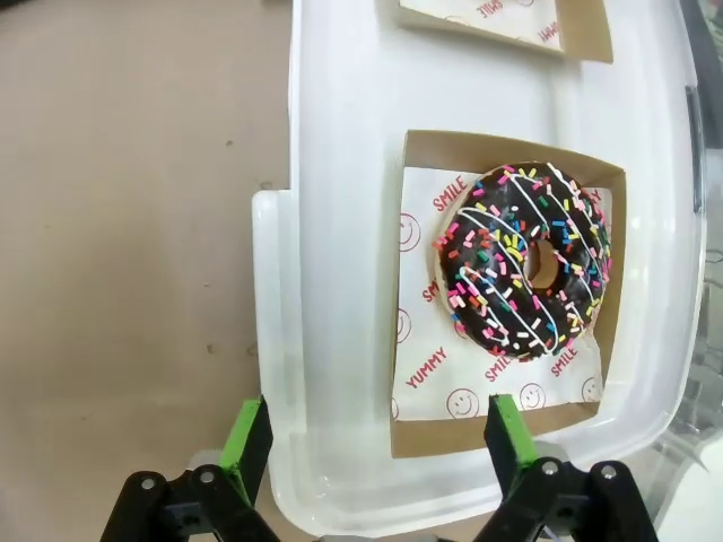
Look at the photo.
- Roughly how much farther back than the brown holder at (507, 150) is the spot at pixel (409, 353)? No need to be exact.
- Something like 3 cm.
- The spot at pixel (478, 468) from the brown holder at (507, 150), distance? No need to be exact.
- Around 17 cm.
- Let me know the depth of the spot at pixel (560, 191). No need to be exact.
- Close to 16 cm.
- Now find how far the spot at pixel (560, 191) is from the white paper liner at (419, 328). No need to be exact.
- ~9 cm
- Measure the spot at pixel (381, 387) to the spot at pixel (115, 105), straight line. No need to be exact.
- Roughly 19 cm.
